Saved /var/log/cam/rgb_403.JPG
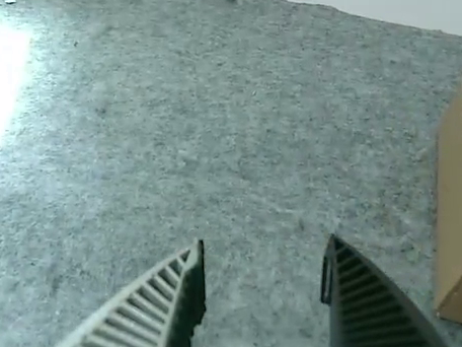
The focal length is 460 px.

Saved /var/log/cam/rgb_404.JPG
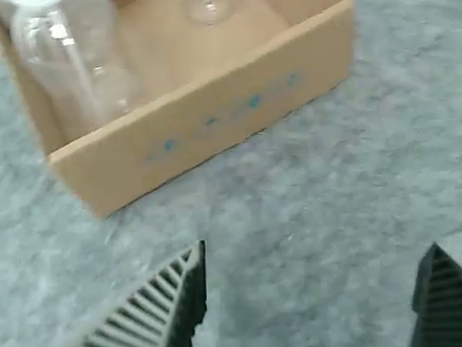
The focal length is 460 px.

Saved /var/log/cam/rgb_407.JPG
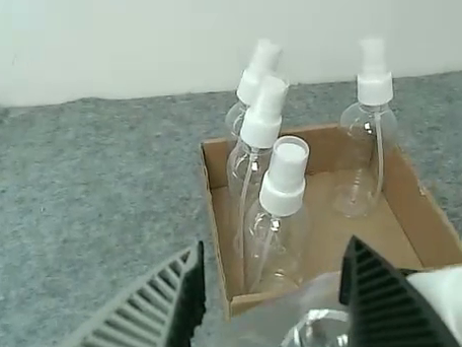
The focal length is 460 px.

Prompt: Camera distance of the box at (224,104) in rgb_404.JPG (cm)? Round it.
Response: 21

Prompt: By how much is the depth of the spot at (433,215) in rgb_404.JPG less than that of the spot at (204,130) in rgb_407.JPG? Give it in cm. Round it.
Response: 31

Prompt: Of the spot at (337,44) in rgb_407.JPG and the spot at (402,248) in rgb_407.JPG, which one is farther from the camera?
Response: spot at (337,44) in rgb_407.JPG

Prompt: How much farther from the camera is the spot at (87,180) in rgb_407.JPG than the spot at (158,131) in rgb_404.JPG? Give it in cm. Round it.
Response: 25

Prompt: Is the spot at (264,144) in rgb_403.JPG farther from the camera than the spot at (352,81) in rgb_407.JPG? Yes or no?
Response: no

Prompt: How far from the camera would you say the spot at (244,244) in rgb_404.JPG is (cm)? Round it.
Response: 20

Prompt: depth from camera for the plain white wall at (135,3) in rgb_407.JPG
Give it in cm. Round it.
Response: 51

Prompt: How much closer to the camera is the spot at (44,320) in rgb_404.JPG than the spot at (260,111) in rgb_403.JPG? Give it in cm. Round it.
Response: 8

